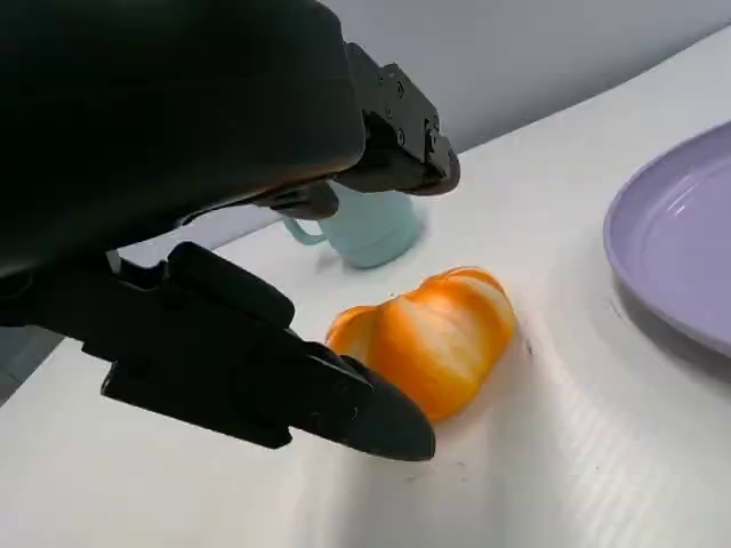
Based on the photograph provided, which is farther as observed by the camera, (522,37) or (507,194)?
(522,37)

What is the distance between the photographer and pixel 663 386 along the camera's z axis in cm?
17.1

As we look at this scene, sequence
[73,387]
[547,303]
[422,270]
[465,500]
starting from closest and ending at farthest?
[465,500] → [547,303] → [422,270] → [73,387]

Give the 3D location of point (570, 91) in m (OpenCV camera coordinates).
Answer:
(0.208, -0.193, 0.466)

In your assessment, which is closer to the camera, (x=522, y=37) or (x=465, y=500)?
(x=465, y=500)

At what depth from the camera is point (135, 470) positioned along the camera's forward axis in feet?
0.931

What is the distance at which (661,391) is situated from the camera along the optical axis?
0.170 metres

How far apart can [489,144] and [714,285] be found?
281mm

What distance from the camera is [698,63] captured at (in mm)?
372

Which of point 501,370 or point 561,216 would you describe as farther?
point 561,216

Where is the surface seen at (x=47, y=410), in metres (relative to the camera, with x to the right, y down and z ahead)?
(-0.307, 0.128, 0.421)

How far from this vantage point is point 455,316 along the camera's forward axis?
19.0 centimetres

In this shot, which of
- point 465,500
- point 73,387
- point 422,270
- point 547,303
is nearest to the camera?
point 465,500

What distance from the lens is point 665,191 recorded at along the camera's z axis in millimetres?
241

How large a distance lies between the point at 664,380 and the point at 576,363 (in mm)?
34

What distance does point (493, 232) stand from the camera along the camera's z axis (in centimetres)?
30.9

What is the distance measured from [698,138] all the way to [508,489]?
0.217m

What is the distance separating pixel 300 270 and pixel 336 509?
24.2cm

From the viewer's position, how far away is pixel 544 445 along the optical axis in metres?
0.174

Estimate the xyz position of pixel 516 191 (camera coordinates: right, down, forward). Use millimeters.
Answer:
(110, -64, 340)

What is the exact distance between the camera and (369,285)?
33.0 cm

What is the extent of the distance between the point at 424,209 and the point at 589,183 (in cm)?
13.2
